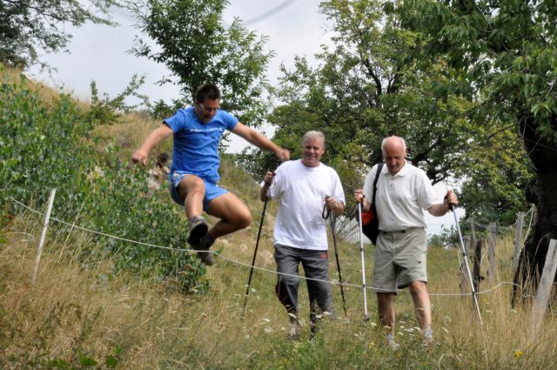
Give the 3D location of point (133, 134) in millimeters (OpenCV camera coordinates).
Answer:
(-3820, -1331, 36054)

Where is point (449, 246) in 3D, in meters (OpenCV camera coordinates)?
(6.96, 2.52, 55.67)

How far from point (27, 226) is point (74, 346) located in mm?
4162

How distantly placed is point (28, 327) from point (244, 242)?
70.2ft

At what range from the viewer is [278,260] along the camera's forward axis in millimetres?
12751

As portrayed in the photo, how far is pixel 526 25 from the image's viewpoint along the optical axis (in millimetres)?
17395

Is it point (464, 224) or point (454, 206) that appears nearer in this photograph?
point (454, 206)

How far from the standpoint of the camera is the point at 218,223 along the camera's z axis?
13.2 metres

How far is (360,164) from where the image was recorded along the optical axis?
57242 mm

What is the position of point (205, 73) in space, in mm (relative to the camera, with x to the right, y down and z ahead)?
(-1890, -2898, 35576)

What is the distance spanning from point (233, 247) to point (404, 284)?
16148 mm

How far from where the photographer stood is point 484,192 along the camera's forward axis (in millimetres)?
62553

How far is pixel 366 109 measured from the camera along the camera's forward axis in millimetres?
60137

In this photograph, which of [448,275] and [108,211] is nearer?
[108,211]

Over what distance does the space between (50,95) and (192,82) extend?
3799 millimetres

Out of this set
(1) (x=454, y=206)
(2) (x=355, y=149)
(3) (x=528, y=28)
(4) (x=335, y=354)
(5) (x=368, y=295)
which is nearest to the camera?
(4) (x=335, y=354)

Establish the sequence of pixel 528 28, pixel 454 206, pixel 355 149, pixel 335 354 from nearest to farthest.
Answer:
pixel 335 354 → pixel 454 206 → pixel 528 28 → pixel 355 149

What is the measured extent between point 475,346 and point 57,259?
11.2 ft

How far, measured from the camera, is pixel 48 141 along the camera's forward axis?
47.1ft

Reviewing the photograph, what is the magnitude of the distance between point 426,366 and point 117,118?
25541mm

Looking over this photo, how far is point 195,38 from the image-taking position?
3504 cm

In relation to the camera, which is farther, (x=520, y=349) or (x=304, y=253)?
(x=304, y=253)

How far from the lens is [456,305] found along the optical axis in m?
17.1
